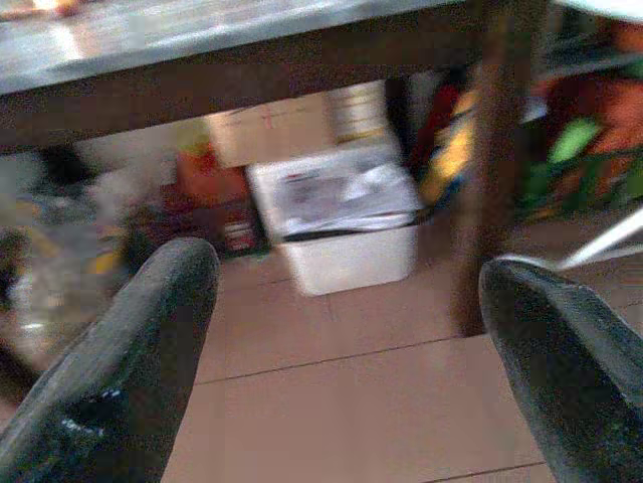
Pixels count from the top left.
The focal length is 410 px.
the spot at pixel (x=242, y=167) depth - 1.088 m
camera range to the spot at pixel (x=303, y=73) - 0.488 m
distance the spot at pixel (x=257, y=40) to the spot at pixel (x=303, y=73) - 0.076 m
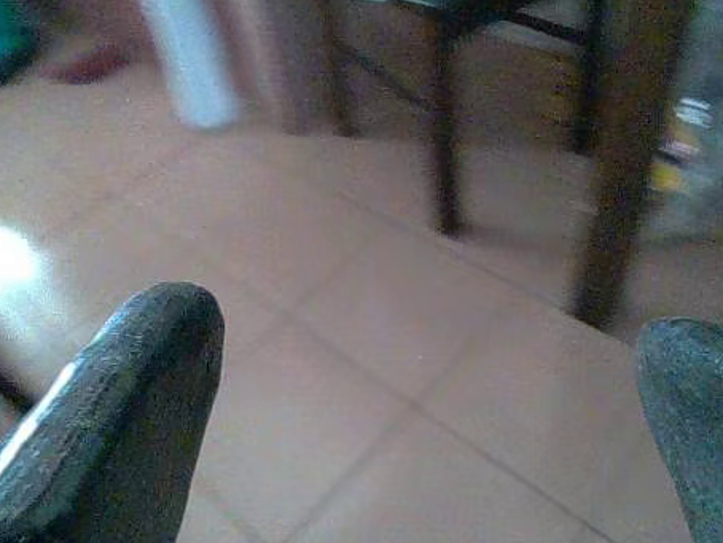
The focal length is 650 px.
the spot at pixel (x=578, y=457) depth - 0.818 m
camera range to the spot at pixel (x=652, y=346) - 0.095 m
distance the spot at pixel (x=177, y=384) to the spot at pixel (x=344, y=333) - 0.918 m
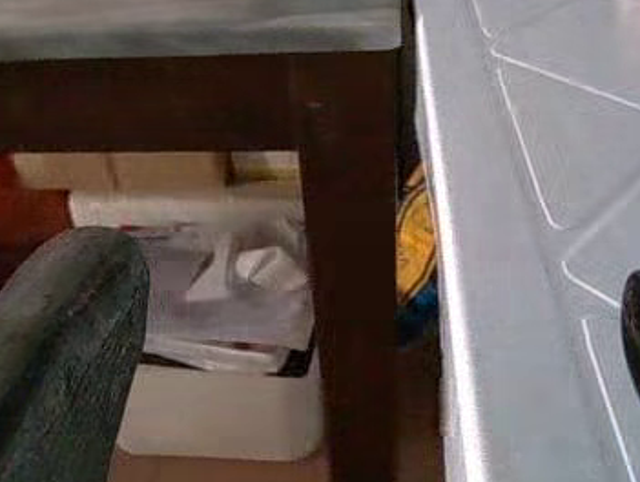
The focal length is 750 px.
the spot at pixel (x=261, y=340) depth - 0.849 m
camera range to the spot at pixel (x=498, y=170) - 0.246 m
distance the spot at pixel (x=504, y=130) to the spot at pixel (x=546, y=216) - 0.058 m
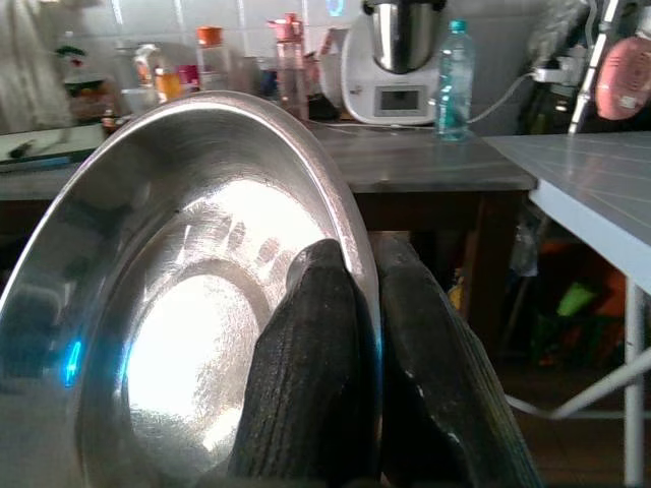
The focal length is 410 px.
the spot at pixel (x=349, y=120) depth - 1.094 m
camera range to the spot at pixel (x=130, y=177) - 0.153 m
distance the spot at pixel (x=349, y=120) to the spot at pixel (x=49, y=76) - 0.893 m
